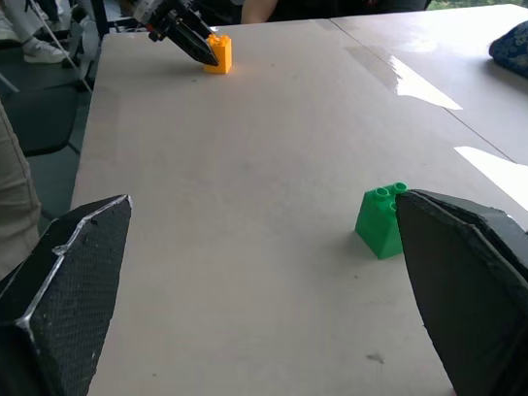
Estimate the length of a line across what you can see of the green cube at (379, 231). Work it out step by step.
True size ≈ 4.5 cm
Edge pixels: (377, 256), (383, 187)
Size in the image = √((383 - 377)² + (256 - 187)²) = 69 px
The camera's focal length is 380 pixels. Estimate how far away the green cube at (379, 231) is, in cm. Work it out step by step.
Depth = focal length × true size / size in the image = 380 × 4.5 / 69 = 24.8 cm
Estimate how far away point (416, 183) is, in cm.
30.4
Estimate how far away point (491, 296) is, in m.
0.064
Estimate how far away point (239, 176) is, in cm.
31.7
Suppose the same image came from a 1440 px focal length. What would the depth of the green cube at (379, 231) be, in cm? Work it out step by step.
Depth = focal length × true size / size in the image = 1440 × 4.5 / 69 = 93.9 cm
